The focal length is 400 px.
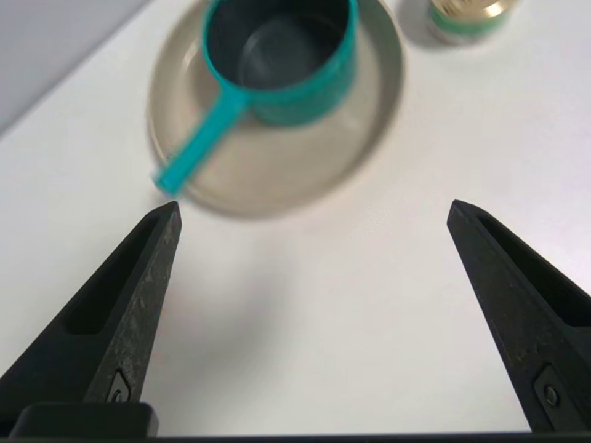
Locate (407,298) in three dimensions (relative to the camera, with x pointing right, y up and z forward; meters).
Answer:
(0.083, -0.057, 0.298)

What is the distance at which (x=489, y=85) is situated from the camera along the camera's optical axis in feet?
1.012

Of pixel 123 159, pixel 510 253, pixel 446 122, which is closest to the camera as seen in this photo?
pixel 510 253

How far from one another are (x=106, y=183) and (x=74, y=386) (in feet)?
1.142

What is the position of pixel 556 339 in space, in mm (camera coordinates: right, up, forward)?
(51, -23, 79)

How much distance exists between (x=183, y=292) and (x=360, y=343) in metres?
0.152

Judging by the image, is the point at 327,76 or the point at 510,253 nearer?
the point at 510,253

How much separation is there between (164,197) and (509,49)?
0.308 m

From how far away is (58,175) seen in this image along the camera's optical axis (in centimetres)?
38.8

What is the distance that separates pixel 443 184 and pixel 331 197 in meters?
0.085

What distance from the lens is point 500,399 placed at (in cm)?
27.5

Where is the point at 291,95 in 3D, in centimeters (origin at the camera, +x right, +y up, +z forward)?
(-0.3, 8.7, 27.1)

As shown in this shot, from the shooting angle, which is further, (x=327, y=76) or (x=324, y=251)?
(x=324, y=251)

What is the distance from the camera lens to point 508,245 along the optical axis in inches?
4.10

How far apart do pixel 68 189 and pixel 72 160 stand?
0.030 metres

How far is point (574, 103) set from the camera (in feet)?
0.966

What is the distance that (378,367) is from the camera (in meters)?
0.295

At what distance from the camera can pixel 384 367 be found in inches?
11.60

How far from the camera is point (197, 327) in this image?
1.082ft

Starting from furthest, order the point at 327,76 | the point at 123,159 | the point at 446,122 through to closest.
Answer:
1. the point at 123,159
2. the point at 446,122
3. the point at 327,76

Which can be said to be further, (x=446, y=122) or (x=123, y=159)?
(x=123, y=159)

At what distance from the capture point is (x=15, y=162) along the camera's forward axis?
405 millimetres

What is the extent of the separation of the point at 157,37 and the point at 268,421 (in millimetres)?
365
